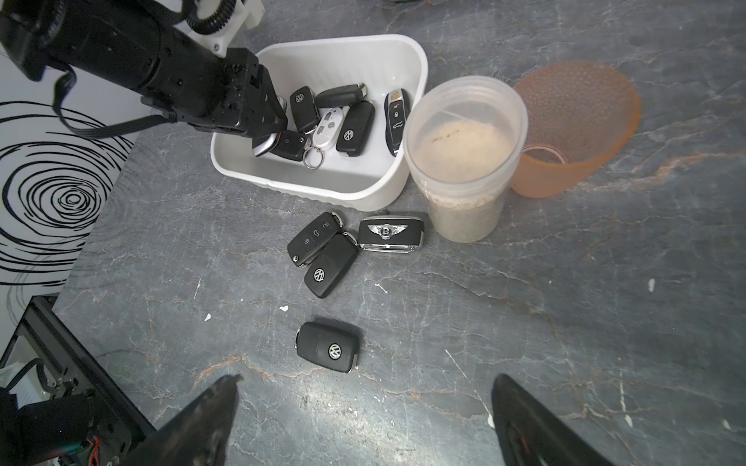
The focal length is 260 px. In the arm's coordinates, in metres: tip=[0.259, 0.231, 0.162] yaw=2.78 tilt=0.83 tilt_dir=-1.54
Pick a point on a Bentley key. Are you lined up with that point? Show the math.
Bentley key: pixel (391, 233)
Spot straight below the gripper: (433, 342)
Error right in the image ≈ -0.032 m
Error up in the image ≈ 0.093 m
Image right, in the arm's axes = (cos(yaw), sin(yaw)) = (cos(2.78), sin(2.78)) = (-0.935, 0.354)
Image up, in the arm's axes = (-sin(yaw), cos(yaw)) = (-0.354, -0.935)
Move = error right × image right + error up × image up = -0.032 × (-0.935, 0.354) + 0.093 × (-0.354, -0.935) = (-0.003, -0.098) m
Goal = tip + move = (0.259, 0.231) + (-0.003, -0.098) = (0.256, 0.133) m
Distance to move = √((-0.003)² + (-0.098)²) = 0.098 m
Lined up (within 0.02 m)? 0.098 ≥ 0.02, so no
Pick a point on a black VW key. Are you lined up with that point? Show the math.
Black VW key: pixel (328, 346)
Spot straight below the gripper: (433, 342)
Error right in the image ≈ -0.095 m
Error up in the image ≈ -0.006 m
Image right, in the arm's axes = (cos(yaw), sin(yaw)) = (cos(2.78), sin(2.78)) = (-0.935, 0.354)
Image up, in the arm's axes = (-sin(yaw), cos(yaw)) = (-0.354, -0.935)
Move = error right × image right + error up × image up = -0.095 × (-0.935, 0.354) + (-0.006) × (-0.354, -0.935) = (0.091, -0.028) m
Goal = tip + move = (0.259, 0.231) + (0.091, -0.028) = (0.350, 0.203) m
Distance to move = √(0.091² + (-0.028)²) = 0.095 m
Lined up (within 0.02 m)? 0.095 ≥ 0.02, so no
